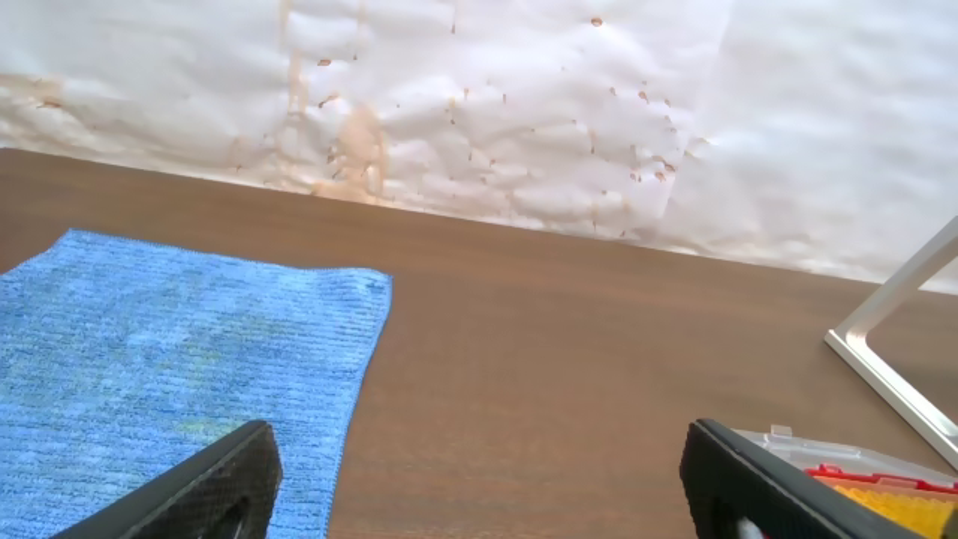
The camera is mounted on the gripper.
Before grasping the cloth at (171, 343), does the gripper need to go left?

yep

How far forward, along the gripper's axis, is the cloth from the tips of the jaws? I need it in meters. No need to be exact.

~0.20m

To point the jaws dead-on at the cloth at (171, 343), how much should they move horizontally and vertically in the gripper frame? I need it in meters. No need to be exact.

left: 0.23m and down: 0.13m

